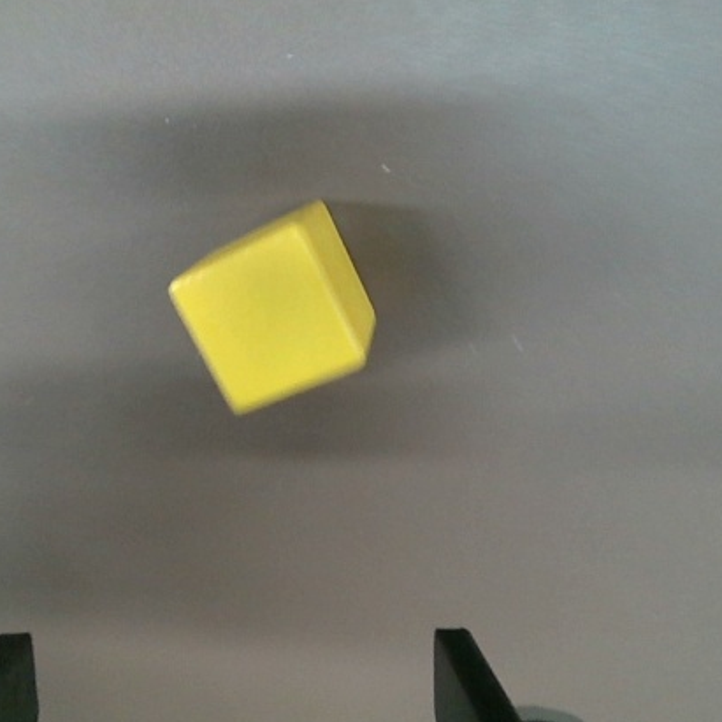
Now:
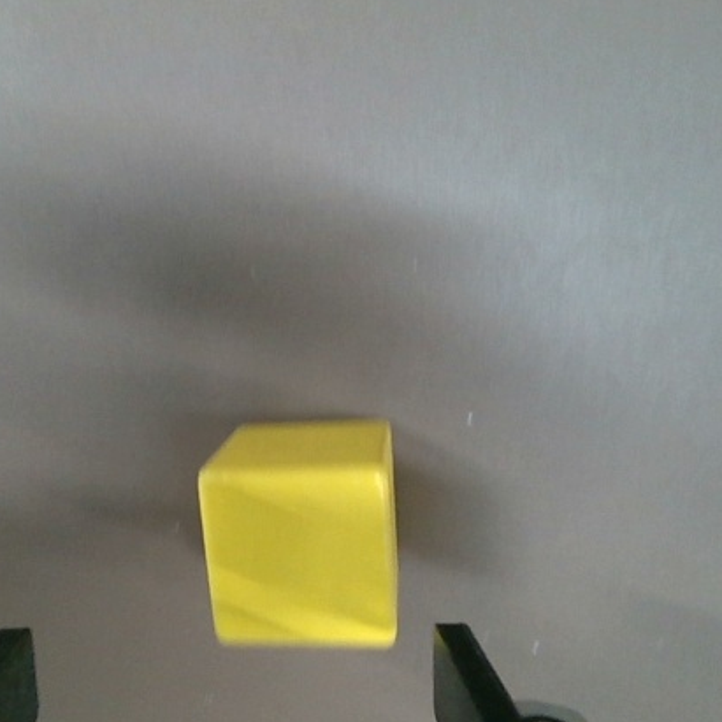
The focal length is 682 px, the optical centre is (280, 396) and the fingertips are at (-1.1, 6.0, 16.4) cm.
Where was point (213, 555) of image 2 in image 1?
[202, 340]
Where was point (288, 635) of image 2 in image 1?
[282, 381]
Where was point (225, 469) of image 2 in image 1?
[189, 274]
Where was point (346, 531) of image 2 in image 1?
[292, 280]
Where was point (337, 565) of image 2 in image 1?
[295, 317]
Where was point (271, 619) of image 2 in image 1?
[263, 372]
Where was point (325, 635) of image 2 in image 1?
[309, 374]
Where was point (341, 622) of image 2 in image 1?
[317, 360]
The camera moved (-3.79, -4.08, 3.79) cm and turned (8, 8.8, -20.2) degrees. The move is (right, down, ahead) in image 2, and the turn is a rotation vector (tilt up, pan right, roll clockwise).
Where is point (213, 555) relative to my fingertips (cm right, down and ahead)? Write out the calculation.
In image 1: (202, 340)
Lens distortion: small
With the camera's turn undone = (202, 340) rotated by (-8, -8.8, 20.2) degrees = (104, 391)
Parallax in y = 391 − 555 = -164 px
Pixels from centre = 391 − 396 = -5 px
Depth = (focal length × move down − pixels from centre × move ahead) ÷ parallax = (682 × (-4.08) − (-5) × 3.79) ÷ (-164) = (-2782.56 − (-18.95)) ÷ (-164) = -2763.61 ÷ (-164) = 16.9 cm
Right of the camera = (x − centre x) × depth ÷ focal length = (213 − 280) × 16.9 ÷ 682 = -1.7 cm
Down from the camera = (y − centre y) × depth ÷ focal length = (555 − 396) × 16.9 ÷ 682 = 3.9 cm
Offset = (right, down, depth) − fingertips = (-1.7, 3.9, 16.9) − (-1.1, 6.0, 16.4) = (-0.6, -2.1, 0.5) cm
Between the fingers? no
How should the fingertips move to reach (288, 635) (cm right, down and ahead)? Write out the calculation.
In image 1: (282, 381)
Lens distortion: small
With the camera's turn undone = (282, 381) rotated by (-8, -8.8, 20.2) degrees = (166, 458)
Parallax in y = 458 − 635 = -177 px
Pixels from centre = 458 − 396 = 62 px
Depth = (focal length × move down − pixels from centre × move ahead) ÷ parallax = (682 × (-4.08) − 62 × 3.79) ÷ (-177) = (-2782.56 − 234.98) ÷ (-177) = -3017.54 ÷ (-177) = 17.0 cm
Right of the camera = (x − centre x) × depth ÷ focal length = (288 − 280) × 17.0 ÷ 682 = 0.2 cm
Down from the camera = (y − centre y) × depth ÷ focal length = (635 − 396) × 17.0 ÷ 682 = 6.0 cm
Offset = (right, down, depth) − fingertips = (0.2, 6.0, 17.0) − (-1.1, 6.0, 16.4) = (1.3, 0.0, 0.6) cm
Between the fingers? maybe
